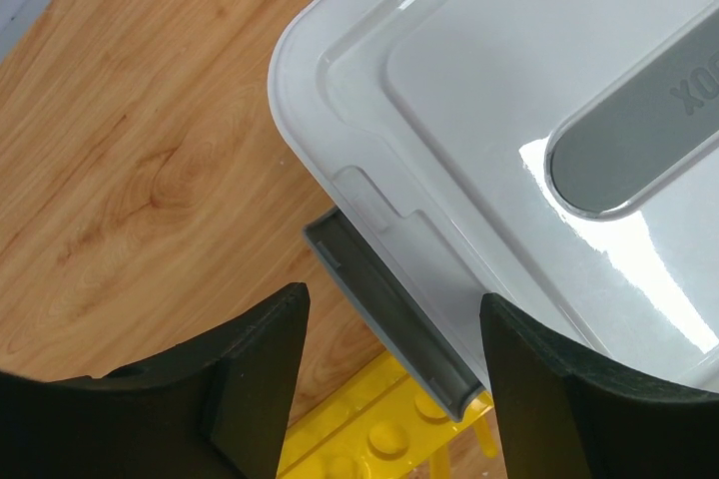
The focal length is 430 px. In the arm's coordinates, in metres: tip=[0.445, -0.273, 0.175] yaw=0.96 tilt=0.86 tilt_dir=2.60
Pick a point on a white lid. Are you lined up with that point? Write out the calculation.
White lid: pixel (429, 90)
Spot straight below the gripper: (398, 290)
Error right in the image ≈ 0.011 m
Error up in the image ≈ 0.069 m
Image right, in the arm's axes = (cos(yaw), sin(yaw)) = (cos(0.96), sin(0.96)) = (0.574, 0.819)
Image up, in the arm's axes = (-sin(yaw), cos(yaw)) = (-0.819, 0.574)
Move = error right · image right + error up · image up = 0.011 · (0.574, 0.819) + 0.069 · (-0.819, 0.574) = (-0.050, 0.049) m
New position = tip + move = (0.445, -0.273) + (-0.050, 0.049) = (0.395, -0.224) m
Distance to move = √((-0.050)² + 0.049²) = 0.070 m
Lined up (within 0.02 m)? 0.070 ≥ 0.02, so no
